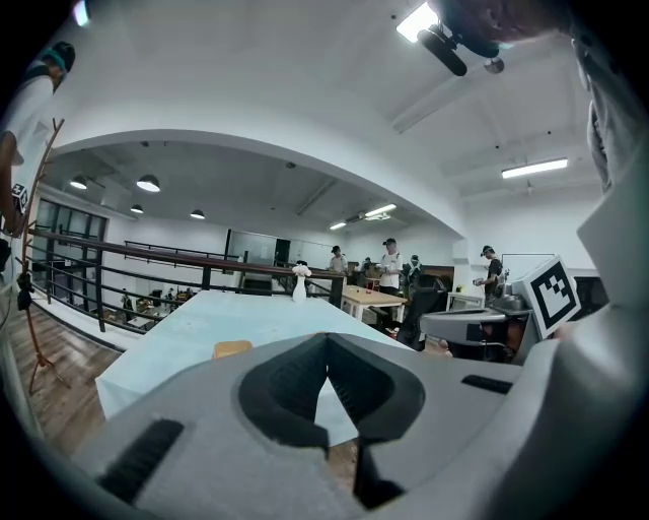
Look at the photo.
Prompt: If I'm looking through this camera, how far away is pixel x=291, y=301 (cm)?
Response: 114.3 centimeters.

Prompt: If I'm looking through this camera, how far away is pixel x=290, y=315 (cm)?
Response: 83.8 centimeters.

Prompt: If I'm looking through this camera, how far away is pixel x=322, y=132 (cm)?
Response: 146.4 centimeters.

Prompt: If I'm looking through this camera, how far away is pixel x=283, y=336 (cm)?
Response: 57.7 centimeters.

